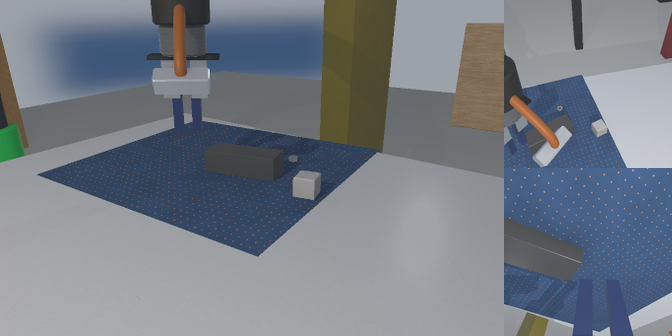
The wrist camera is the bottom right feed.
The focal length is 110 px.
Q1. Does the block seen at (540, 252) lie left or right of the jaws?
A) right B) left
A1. B

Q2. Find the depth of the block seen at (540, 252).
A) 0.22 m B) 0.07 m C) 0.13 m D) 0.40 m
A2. C

